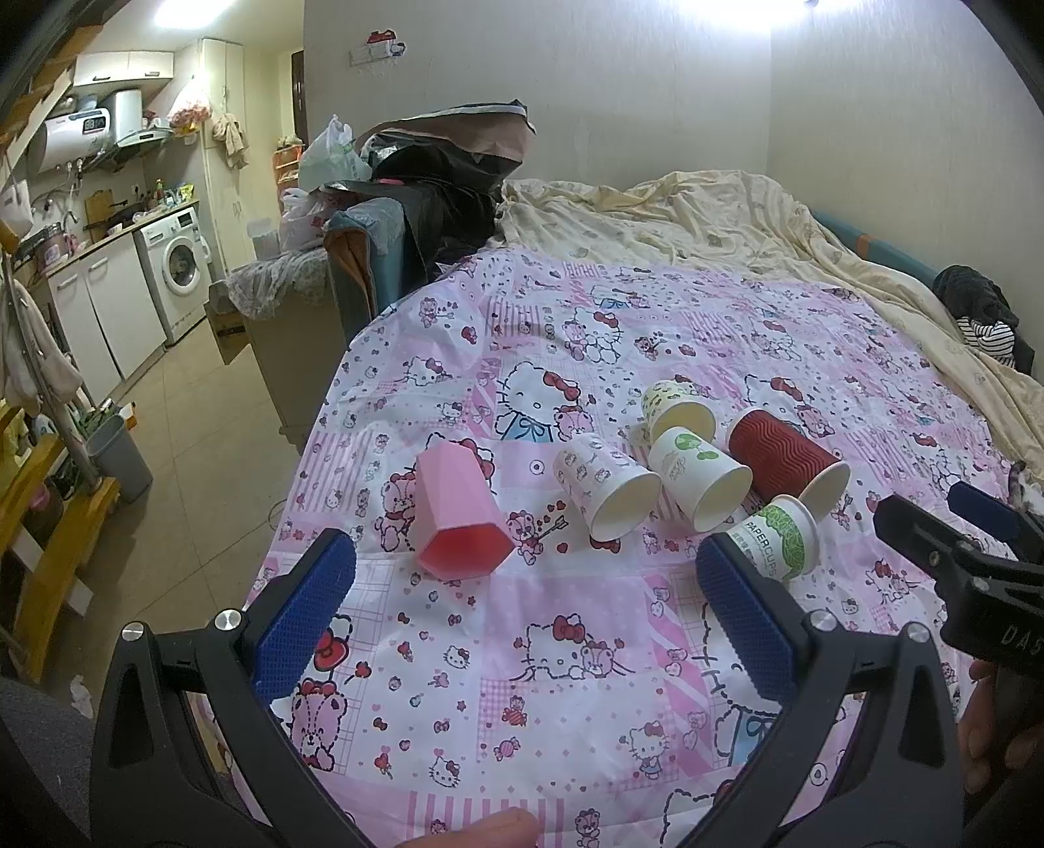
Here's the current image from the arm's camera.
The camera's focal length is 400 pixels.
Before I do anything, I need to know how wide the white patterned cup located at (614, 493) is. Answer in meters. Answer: roughly 0.058 m
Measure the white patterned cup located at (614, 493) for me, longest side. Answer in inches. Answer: roughly 3.6 in
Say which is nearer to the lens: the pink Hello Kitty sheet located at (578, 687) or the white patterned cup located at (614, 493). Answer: the pink Hello Kitty sheet
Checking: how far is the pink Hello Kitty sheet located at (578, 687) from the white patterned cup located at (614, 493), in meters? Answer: roughly 0.138 m
